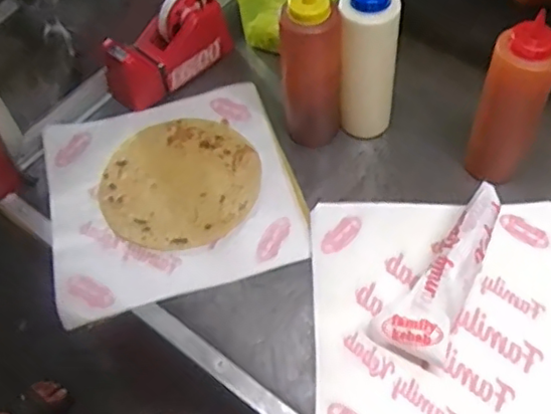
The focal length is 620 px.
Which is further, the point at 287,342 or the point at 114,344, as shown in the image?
the point at 114,344

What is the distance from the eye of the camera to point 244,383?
22.71 inches

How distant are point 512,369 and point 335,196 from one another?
0.25 metres

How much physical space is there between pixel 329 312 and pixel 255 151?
215mm

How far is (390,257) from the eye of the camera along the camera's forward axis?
2.075 ft

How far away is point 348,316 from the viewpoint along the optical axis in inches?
23.64

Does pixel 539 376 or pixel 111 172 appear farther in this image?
pixel 111 172

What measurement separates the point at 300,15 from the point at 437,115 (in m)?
0.25

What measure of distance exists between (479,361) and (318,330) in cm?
14.8

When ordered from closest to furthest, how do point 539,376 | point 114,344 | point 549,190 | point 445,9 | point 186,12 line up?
point 539,376 < point 549,190 < point 186,12 < point 445,9 < point 114,344

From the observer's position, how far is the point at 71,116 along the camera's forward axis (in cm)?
76.1

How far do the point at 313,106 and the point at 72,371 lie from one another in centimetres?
133.7

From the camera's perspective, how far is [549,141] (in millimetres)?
713

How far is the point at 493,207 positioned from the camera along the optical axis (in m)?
0.61

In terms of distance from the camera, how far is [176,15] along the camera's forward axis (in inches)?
29.51

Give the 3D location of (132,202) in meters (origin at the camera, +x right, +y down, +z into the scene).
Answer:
(-0.157, -0.006, 0.695)

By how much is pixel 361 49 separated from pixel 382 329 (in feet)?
0.89

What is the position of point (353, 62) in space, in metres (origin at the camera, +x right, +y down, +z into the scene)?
(0.080, -0.148, 0.627)

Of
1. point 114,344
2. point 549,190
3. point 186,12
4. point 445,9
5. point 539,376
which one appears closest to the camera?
point 539,376

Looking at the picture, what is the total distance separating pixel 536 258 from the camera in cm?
62.1

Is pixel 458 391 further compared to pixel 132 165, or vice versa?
pixel 132 165

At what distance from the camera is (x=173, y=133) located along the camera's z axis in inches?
29.06

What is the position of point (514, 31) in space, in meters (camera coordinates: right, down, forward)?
(0.215, -0.158, 0.544)
